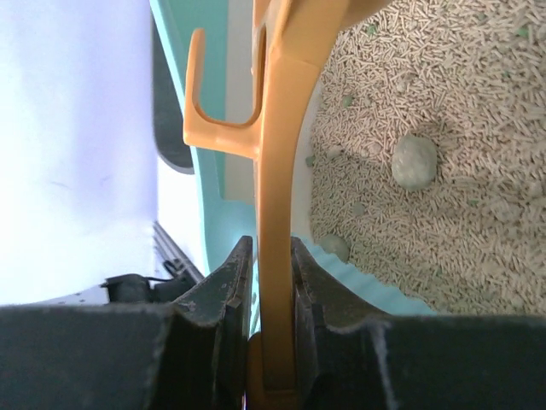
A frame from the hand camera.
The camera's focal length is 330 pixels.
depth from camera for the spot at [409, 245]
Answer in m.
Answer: About 0.207 m
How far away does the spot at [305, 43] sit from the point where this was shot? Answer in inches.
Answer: About 2.8 in
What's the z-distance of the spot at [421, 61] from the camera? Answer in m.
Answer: About 0.201 m
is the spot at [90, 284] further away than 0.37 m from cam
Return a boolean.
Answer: True
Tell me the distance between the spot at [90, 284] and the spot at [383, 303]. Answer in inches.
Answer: About 35.2 in
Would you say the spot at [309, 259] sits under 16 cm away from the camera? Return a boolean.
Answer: True
